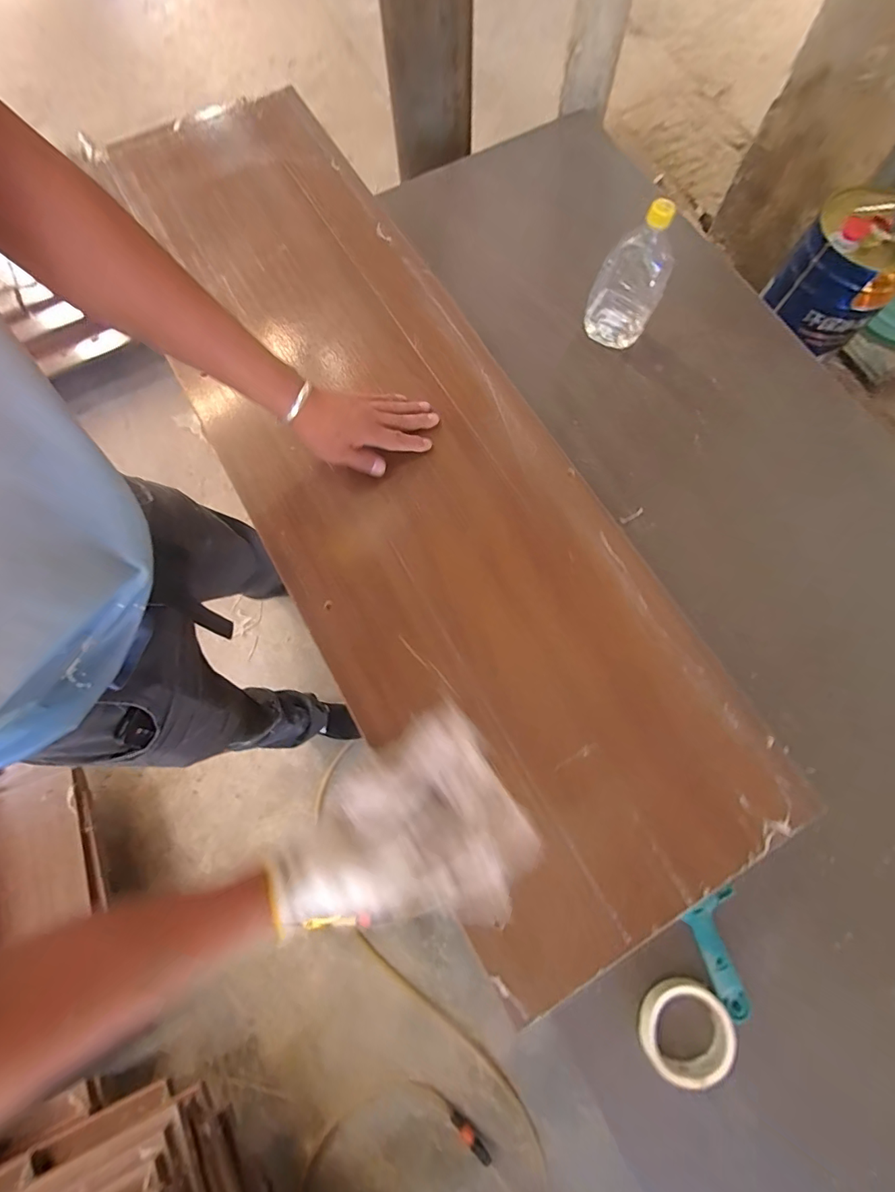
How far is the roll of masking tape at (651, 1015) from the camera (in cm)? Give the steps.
Edges: (687, 978), (687, 1091)
Physical span ≈ 12.4 cm
Span in the image = 1091 − 978 = 113 px
Focal length ≈ 450 px
Depth = focal length × physical span / span in the image = 450 × 12.4 / 113 = 49.4 cm
